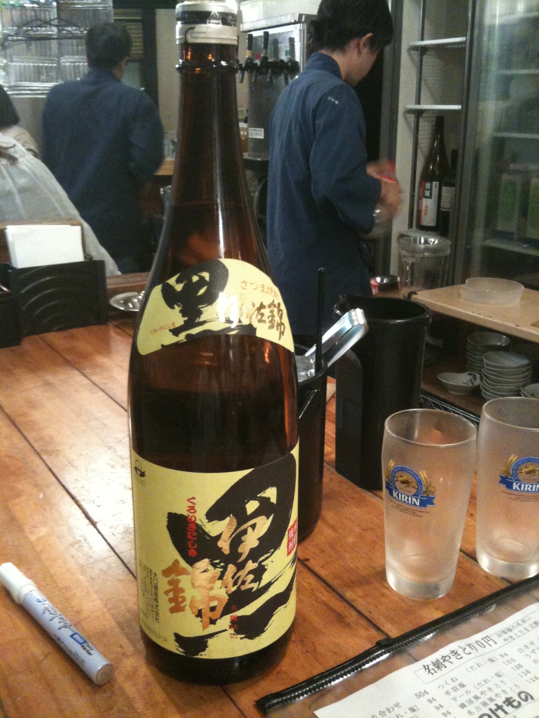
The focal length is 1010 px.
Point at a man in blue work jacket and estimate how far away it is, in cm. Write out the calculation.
Location: (105, 143)
Edges: (94, 27), (120, 270)
Size in the image = √((120 − 94)² + (270 − 27)²) = 244 px
Physical size ≈ 78.2 cm
Depth = focal length × physical size / size in the image = 1010 × 78.2 / 244 = 323.7 cm
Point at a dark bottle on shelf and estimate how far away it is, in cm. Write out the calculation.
Location: (433, 181)
Edges: (426, 229), (440, 116)
Size in the image = √((440 − 426)² + (229 − 116)²) = 114 px
Physical size ≈ 37.5 cm
Depth = focal length × physical size / size in the image = 1010 × 37.5 / 114 = 332.2 cm
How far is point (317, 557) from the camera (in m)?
1.278
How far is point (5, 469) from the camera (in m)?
1.417
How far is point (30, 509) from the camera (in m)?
1.348
